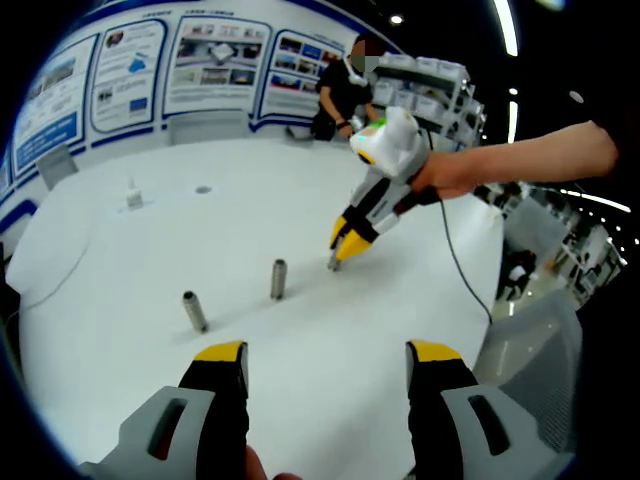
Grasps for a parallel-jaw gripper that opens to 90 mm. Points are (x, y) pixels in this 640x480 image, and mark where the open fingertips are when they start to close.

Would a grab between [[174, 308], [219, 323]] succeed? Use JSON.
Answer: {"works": true}

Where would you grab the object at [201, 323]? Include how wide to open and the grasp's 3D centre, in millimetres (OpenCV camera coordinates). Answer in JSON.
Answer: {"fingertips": [[179, 321], [212, 308]], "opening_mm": 39, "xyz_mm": [-126, 69, 174]}

